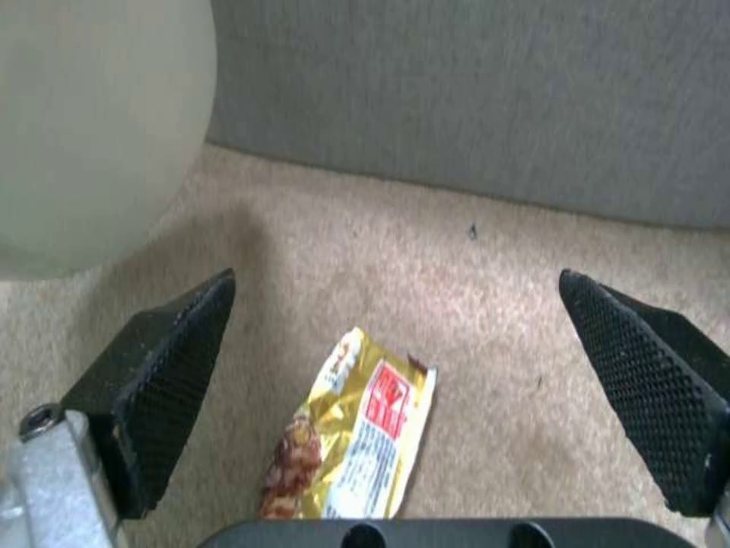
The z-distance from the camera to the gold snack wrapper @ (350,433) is 23.1cm.
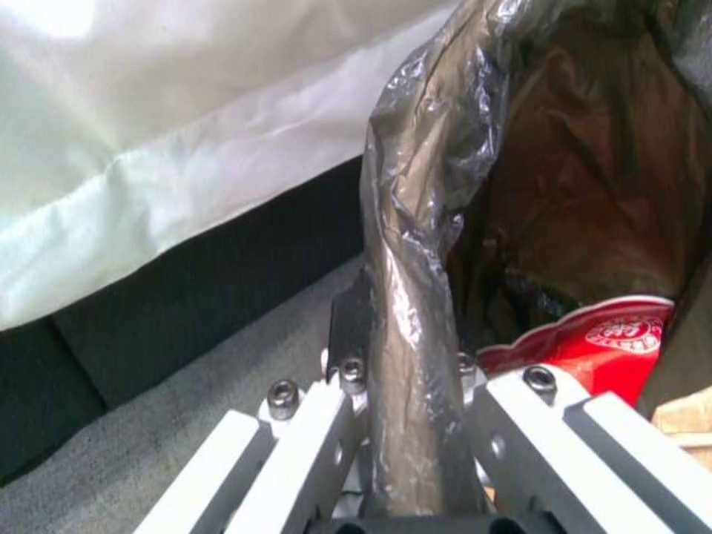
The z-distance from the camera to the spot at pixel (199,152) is 13.0cm.
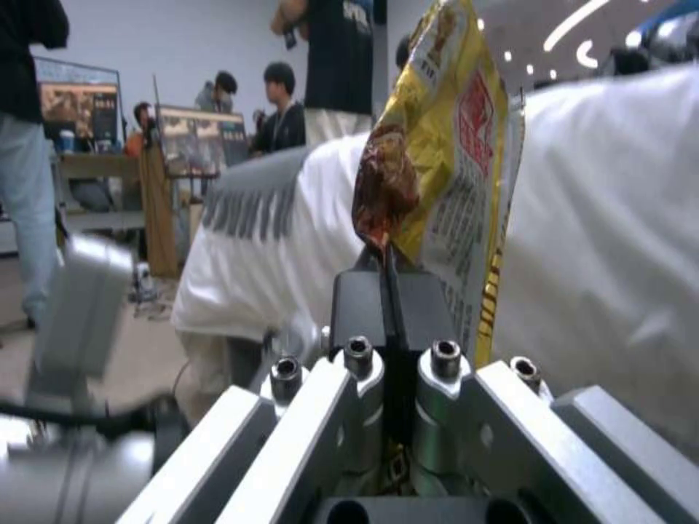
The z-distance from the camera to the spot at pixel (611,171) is 33.9cm.
